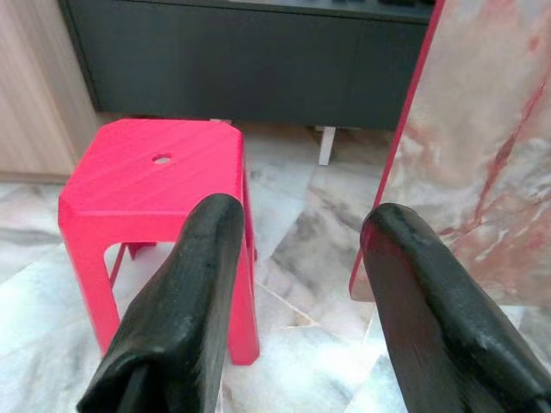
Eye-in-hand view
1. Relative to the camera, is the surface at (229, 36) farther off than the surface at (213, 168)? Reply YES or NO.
YES
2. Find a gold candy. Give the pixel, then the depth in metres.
Not found
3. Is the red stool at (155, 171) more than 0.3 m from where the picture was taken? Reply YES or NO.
YES
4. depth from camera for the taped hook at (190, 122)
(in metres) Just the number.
Not in view
